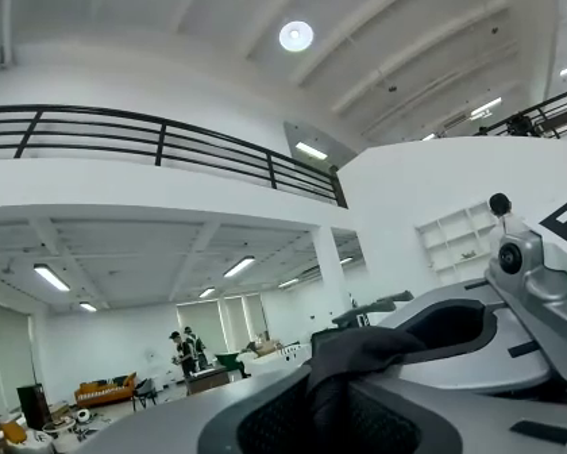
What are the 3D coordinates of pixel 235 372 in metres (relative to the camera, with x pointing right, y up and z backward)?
(-1.525, -4.049, -4.917)

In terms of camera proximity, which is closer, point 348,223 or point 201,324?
point 348,223

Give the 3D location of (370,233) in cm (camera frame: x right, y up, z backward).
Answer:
(144.4, -6.9, -321.6)

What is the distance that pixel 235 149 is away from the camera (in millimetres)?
2847

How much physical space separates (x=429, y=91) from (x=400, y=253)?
4941 millimetres

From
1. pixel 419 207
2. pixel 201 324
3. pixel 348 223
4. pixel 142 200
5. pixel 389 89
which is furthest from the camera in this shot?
pixel 201 324

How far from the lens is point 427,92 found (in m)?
4.38

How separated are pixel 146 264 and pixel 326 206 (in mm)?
3170

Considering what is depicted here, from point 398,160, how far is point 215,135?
271.9 cm

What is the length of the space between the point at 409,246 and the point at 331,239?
3.883ft

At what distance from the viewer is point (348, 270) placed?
5.53 m

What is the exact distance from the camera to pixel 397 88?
172.81 inches

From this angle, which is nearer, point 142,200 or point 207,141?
point 142,200

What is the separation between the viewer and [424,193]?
2554 mm

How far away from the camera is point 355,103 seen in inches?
196.38

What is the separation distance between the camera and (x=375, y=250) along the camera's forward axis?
3099 mm

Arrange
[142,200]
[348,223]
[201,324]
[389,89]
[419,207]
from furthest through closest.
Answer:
[201,324]
[389,89]
[348,223]
[419,207]
[142,200]

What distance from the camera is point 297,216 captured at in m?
2.72

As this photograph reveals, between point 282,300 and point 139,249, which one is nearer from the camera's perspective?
point 139,249

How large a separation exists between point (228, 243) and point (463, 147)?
3.90 meters

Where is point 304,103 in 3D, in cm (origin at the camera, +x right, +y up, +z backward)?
(40.3, 289.1, -454.7)

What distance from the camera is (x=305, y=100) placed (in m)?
4.63

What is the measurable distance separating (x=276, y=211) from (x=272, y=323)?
408.0 cm
